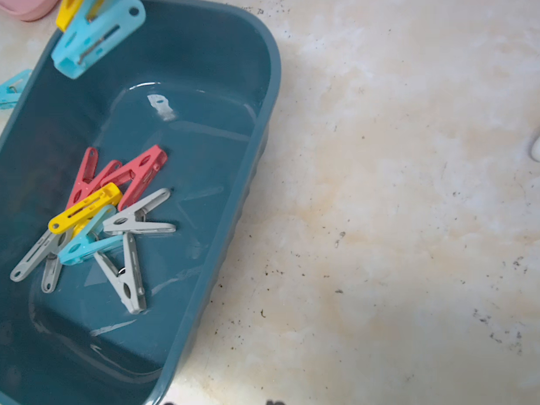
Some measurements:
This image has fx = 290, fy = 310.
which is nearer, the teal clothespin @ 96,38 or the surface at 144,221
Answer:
The teal clothespin @ 96,38.
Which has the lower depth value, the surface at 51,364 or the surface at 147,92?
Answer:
The nearer one is the surface at 51,364.
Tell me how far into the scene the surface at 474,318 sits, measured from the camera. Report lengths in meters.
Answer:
About 0.186 meters from the camera.
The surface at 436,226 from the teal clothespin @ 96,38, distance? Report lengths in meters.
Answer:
About 0.235 meters.
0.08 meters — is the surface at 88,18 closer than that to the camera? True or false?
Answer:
False
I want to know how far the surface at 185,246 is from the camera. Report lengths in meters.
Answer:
It's about 0.208 meters away.
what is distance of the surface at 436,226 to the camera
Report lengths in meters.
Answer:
Somewhere near 0.204 meters.
